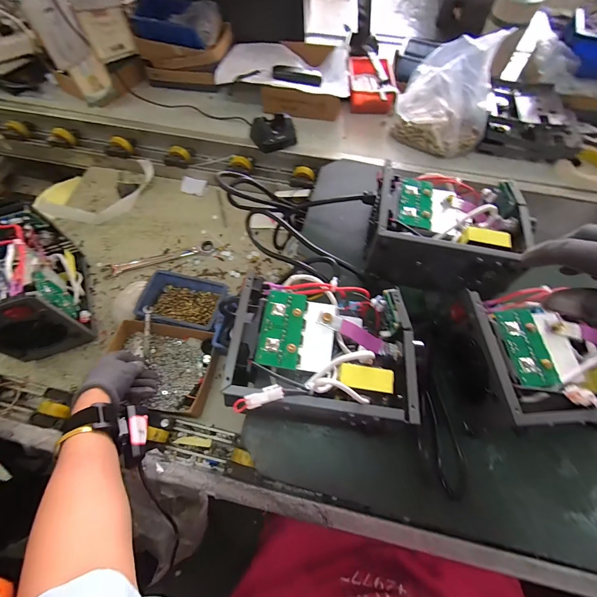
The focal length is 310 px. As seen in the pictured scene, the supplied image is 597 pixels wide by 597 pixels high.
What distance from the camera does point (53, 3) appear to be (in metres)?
0.53

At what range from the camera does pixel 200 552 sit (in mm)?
984

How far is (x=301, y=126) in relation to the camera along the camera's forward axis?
704mm

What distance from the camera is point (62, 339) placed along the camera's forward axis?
20.49 inches

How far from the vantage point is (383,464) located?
387 mm

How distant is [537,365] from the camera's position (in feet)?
1.14

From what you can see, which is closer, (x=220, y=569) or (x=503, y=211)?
(x=503, y=211)

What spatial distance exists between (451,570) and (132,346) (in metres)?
0.59

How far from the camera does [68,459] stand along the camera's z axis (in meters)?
0.32

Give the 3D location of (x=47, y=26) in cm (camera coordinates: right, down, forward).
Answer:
(-43.6, -47.2, 53.4)

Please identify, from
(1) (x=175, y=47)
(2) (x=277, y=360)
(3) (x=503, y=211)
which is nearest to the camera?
(2) (x=277, y=360)

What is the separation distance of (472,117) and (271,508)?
75.1 centimetres

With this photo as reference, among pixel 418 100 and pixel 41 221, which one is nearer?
pixel 41 221

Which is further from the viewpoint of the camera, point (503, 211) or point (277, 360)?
point (503, 211)

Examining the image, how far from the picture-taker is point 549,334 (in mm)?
380

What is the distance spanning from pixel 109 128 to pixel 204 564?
1.28 m

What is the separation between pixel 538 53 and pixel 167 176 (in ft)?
3.06

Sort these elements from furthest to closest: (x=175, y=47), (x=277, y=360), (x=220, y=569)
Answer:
(x=220, y=569) > (x=175, y=47) > (x=277, y=360)

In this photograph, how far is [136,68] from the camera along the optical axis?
0.70 meters

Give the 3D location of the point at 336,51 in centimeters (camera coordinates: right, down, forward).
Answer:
(9.3, -60.7, 75.6)

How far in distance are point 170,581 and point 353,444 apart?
0.94m

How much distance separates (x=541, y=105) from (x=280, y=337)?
74.9 centimetres

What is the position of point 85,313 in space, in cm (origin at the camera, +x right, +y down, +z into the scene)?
(-38.2, 2.6, 55.2)
